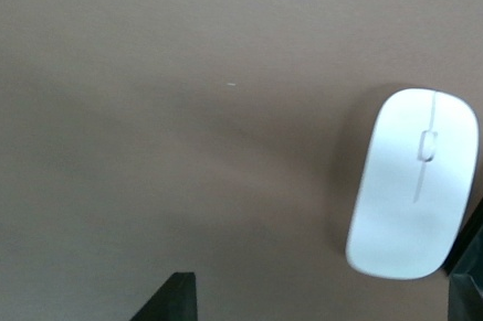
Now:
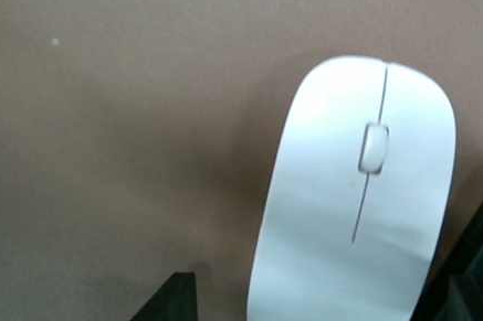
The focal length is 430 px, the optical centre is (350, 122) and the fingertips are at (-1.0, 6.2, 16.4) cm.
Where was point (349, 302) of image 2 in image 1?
[411, 240]
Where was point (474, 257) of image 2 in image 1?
out of view
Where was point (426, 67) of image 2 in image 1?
[458, 91]
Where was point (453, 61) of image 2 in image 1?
[476, 86]
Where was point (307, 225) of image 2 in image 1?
[386, 192]
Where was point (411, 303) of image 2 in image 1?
[450, 242]
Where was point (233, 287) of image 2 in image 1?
[336, 229]
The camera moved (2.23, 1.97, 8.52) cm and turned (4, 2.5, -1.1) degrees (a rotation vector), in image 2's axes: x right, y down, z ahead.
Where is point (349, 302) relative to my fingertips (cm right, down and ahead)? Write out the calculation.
Same point in image 1: (411, 240)
Lens distortion: small
Corrected for the turn = (411, 240) rotated by (-4, -2.5, 1.1) degrees = (390, 273)
Disparity in x = 390 - 349 = 41 px
Pixels from centre = 390 - 350 = 40 px
Depth = (focal length * move right - pixels from centre * move ahead) / disparity = (430 * 2.23 - 40 * 8.52) / 41 = (958.9 - 340.8) / 41 = 618.1 / 41 = 15.1 cm
Right of the camera = (x - centre x) * depth / focal length = (349 - 350) * 15.1 / 430 = 0.0 cm
Down from the camera = (y - centre y) * depth / focal length = (302 - 122) * 15.1 / 430 = 6.3 cm
From the fingertips = (right, down, depth) - fingertips = (0.0, 6.3, 15.1) - (-1.0, 6.2, 16.4) = (1.0, 0.1, -1.3) cm
If I closed now, would that point be between the fingertips? yes
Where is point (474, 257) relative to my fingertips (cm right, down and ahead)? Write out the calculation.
Same point in image 1: out of view, so can't triangulate
Estimated depth: about 15.2 cm
Right of the camera = (x - centre x) * depth / focal length = (474 - 350) * 15.2 / 430 = 4.4 cm
Down from the camera = (y - centre y) * depth / focal length = (257 - 122) * 15.2 / 430 = 4.8 cm
From the fingertips = (right, down, depth) - fingertips = (4.4, 4.8, 15.2) - (-1.0, 6.2, 16.4) = (5.4, -1.4, -1.2) cm
If I closed now, would that point be between the fingertips? no
